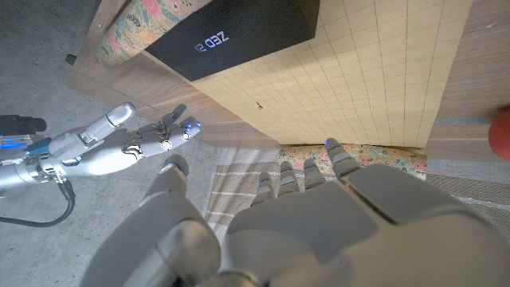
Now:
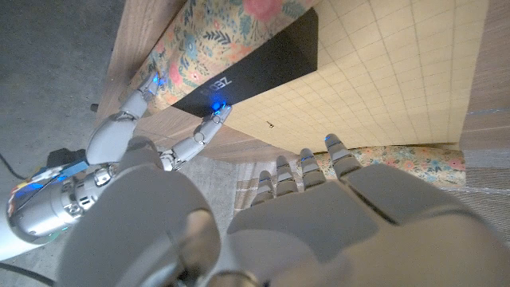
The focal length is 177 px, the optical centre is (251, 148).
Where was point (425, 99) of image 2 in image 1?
[404, 98]
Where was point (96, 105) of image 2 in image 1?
[74, 57]
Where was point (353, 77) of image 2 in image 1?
[345, 64]
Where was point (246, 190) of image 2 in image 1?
[225, 175]
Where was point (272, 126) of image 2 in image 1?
[260, 108]
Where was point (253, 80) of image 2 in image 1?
[251, 40]
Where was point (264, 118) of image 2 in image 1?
[254, 97]
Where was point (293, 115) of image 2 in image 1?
[283, 98]
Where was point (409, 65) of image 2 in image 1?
[395, 59]
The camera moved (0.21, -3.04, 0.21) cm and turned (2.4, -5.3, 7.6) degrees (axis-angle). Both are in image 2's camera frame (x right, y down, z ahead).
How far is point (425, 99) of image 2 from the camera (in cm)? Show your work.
In image 1: (404, 98)
Lens distortion: small
Corrected for the turn = (404, 98) rotated by (-2.4, 5.3, -7.6) degrees = (424, 80)
Parallax in y = 80 - 99 = -19 px
Pixels from centre = 80 - 148 = -68 px
Depth = (focal length * move down - pixels from centre * move ahead) / parallax = (177 * (-3.04) - (-68) * 0.21) / (-19) = (-538.08 - (-14.28)) / (-19) = -523.8 / (-19) = 27.6 cm
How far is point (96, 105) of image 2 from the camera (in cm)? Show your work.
In image 1: (74, 57)
Lens distortion: small, but non-square pixels can throw off triangulation
Depth by eye: about 60.1 cm
